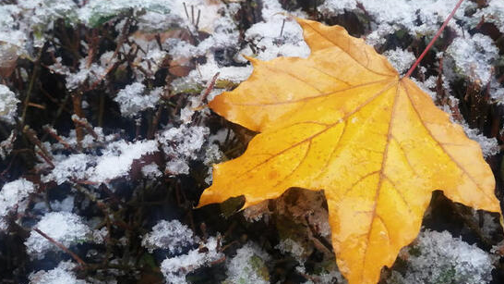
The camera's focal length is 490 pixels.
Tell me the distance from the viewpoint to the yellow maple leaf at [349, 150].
8.4 inches
